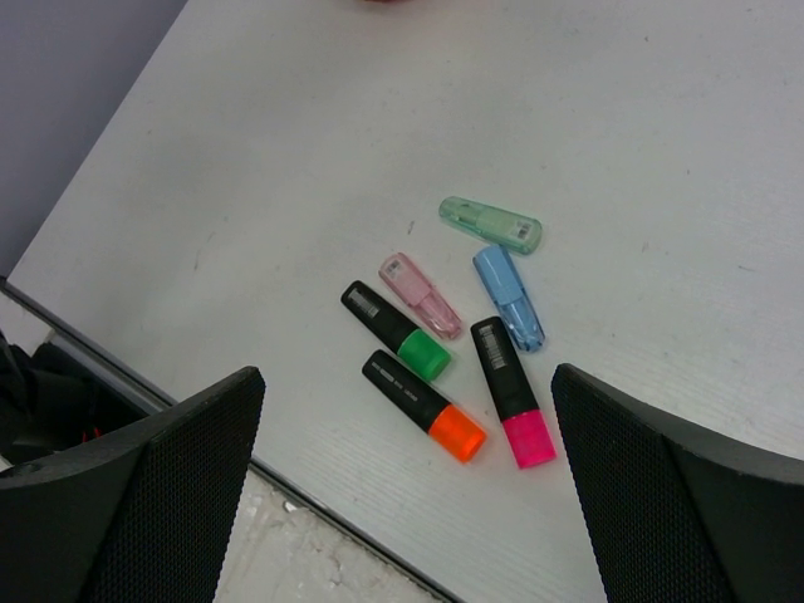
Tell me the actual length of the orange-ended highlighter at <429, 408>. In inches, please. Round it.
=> 4 in
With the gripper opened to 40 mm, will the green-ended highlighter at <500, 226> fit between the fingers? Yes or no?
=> yes
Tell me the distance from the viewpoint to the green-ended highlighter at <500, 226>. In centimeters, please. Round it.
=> 37 cm
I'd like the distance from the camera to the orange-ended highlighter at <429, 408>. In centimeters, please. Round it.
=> 34 cm
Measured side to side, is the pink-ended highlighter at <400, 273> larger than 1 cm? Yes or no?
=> yes
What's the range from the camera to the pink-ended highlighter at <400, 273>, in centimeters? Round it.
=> 39 cm
